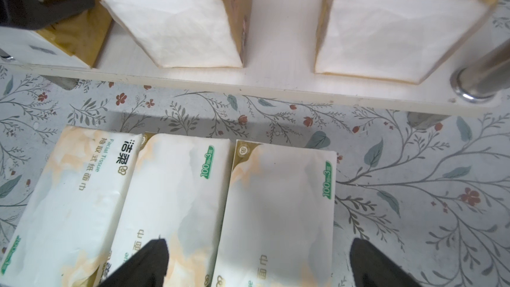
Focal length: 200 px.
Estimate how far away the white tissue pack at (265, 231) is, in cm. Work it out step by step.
Actual size ~ 8.4 cm
Edge pixels: (221, 230), (332, 235)
Size in the image = sqrt((332 - 221)**2 + (235 - 230)**2) = 111 px
Distance from the camera = focal length * actual size / size in the image = 200 * 8.4 / 111 = 15.1 cm
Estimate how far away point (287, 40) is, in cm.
18.9
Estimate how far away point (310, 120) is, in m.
0.234
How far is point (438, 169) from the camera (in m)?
0.202
